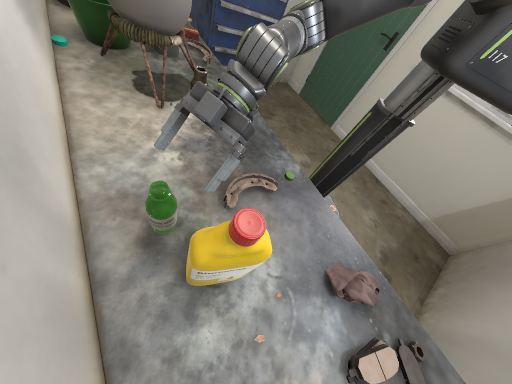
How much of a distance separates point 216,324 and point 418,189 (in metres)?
2.446

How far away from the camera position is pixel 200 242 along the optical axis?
22.8cm

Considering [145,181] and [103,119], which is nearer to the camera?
[145,181]

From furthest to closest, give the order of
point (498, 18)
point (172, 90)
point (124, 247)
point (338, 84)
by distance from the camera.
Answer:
point (338, 84) > point (172, 90) > point (498, 18) > point (124, 247)

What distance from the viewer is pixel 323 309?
1.309ft

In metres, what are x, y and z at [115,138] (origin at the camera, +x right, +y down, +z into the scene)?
(-0.360, -0.137, 0.462)

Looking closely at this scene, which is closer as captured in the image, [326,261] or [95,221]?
[95,221]

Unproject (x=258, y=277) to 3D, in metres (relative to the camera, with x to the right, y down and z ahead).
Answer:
(0.005, 0.185, 0.390)

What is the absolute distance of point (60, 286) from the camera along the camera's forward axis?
214 millimetres

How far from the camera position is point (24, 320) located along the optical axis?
0.149 m

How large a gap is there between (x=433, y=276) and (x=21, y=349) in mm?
2371

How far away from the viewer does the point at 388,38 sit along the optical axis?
1.783 m

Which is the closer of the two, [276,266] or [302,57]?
[276,266]

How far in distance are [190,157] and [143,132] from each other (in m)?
0.146

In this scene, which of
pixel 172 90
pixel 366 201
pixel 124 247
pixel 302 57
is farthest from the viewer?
pixel 302 57

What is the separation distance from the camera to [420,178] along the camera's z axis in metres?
1.903

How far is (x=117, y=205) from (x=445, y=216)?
2.639 meters

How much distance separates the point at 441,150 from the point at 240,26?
217.1 cm

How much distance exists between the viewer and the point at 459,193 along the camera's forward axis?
5.576 feet

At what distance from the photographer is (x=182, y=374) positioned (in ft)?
0.899

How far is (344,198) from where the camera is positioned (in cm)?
179.1

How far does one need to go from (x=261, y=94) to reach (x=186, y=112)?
0.439ft

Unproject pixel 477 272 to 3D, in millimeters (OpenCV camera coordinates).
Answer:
(1700, 618, 1386)
